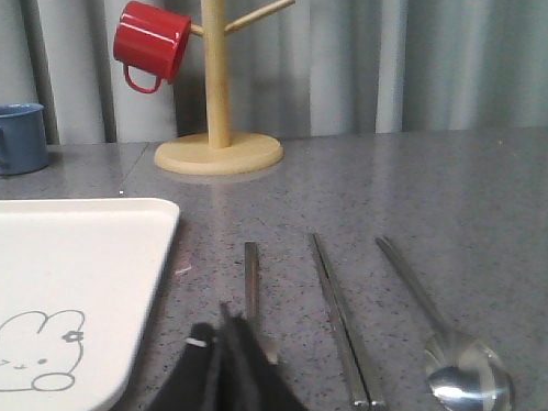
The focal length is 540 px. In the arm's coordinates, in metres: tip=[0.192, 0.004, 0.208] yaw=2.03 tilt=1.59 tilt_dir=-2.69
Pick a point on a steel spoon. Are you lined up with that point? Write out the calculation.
Steel spoon: at (468, 377)
Going straight down, the gripper lands: below the image
Gap right in the image ≈ 0.107 m
Gap up in the image ≈ 0.112 m
Image right, in the arm's axes = (cos(yaw), sin(yaw)) = (cos(2.03), sin(2.03)) = (-0.443, 0.896)
Image up, in the arm's axes = (-sin(yaw), cos(yaw)) = (-0.896, -0.443)
Move = gap right × image right + gap up × image up = 0.107 × (-0.443, 0.896) + 0.112 × (-0.896, -0.443) = (-0.148, 0.046) m
Goal = tip + move = (0.192, 0.004) + (-0.148, 0.046) = (0.044, 0.050) m
Length of the move = √((-0.148)² + 0.046²) = 0.155 m
Lined up (within 0.02 m)? 0.155 ≥ 0.02, so no
